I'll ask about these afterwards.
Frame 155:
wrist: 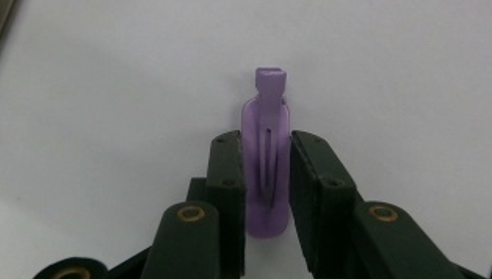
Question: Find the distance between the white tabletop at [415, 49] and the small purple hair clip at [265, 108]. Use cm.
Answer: 5.9 cm.

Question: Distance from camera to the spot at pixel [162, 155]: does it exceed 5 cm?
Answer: Yep.

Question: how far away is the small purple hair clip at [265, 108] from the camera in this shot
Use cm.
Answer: 8.8 cm.

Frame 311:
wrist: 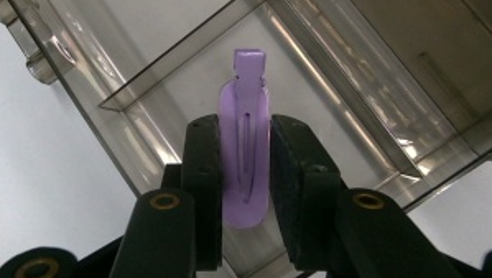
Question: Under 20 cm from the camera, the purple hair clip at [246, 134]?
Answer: Yep.

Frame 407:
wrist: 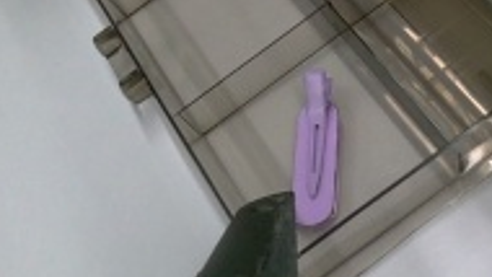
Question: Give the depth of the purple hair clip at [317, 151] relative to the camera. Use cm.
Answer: 19.0 cm.

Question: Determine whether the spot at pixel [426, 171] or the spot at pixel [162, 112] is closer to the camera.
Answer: The spot at pixel [426, 171].

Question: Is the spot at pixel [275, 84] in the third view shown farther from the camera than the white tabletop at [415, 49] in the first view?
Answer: Yep.

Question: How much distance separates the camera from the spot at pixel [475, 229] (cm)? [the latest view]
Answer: 16.4 cm.

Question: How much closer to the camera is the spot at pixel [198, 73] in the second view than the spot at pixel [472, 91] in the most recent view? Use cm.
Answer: 6.1 cm.

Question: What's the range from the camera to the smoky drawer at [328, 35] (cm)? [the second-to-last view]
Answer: 12.0 cm.

